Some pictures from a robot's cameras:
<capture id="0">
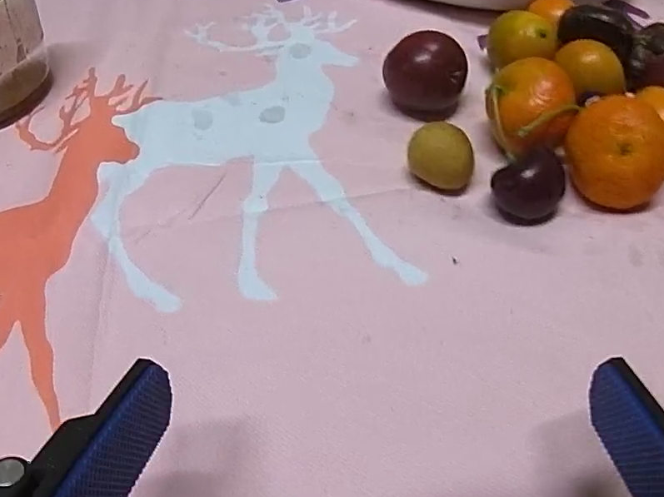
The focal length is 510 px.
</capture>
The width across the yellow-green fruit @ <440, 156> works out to 3 centimetres.
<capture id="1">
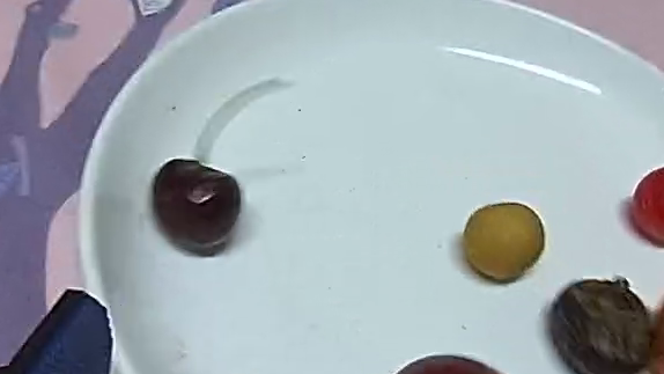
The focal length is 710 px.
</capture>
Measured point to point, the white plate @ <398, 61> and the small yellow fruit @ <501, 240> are 11 centimetres apart.
